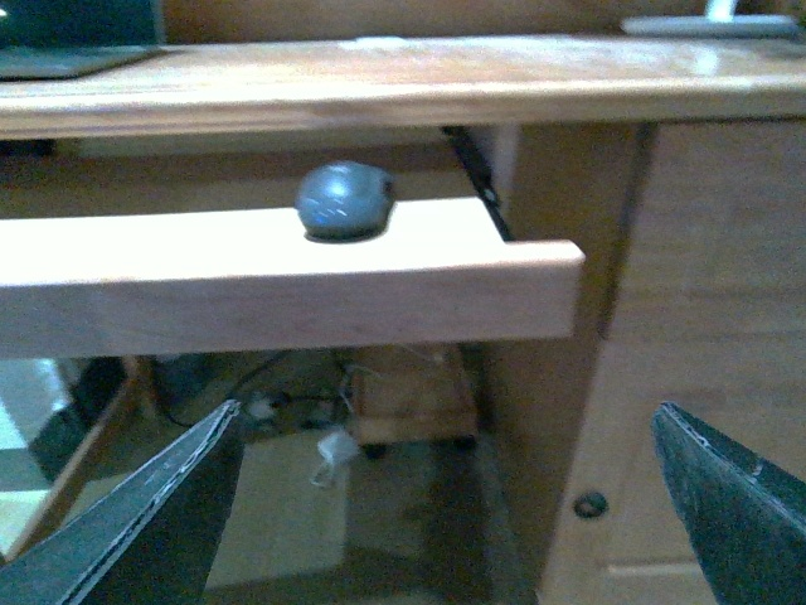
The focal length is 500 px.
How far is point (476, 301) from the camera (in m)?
0.270
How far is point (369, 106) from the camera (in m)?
0.327
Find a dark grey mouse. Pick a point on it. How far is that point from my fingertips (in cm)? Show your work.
Where the fingertips would meet: at (442, 421), depth ≈ 10.0 cm
Dark grey mouse: at (345, 201), depth ≈ 29.6 cm
Forward = object depth - fingertip depth = 29.6 - 10.0 = 19.6 cm
Right of the fingertips ≈ -4.2 cm
Down from the fingertips ≈ -8.6 cm
Total distance = √(forward² + right² + down²) = √(19.6² + (-4.2)² + (-8.6)²) = 21.8 cm
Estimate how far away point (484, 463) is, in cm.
107.2
